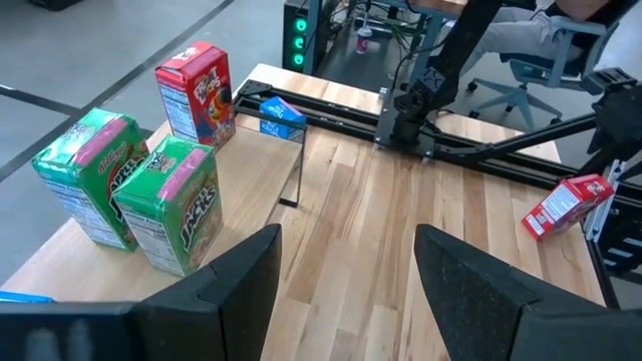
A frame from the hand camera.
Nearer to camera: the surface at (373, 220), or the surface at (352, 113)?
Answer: That's the surface at (373, 220).
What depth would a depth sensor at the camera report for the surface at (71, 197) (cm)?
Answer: It's about 26.1 cm away.
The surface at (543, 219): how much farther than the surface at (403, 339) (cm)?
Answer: The surface at (543, 219) is 11.5 cm farther back.
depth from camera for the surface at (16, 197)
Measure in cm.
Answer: Roughly 148.7 cm from the viewpoint.
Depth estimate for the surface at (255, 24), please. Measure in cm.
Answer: About 284.9 cm.
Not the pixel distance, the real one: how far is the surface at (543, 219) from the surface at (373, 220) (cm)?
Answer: 29.6 cm
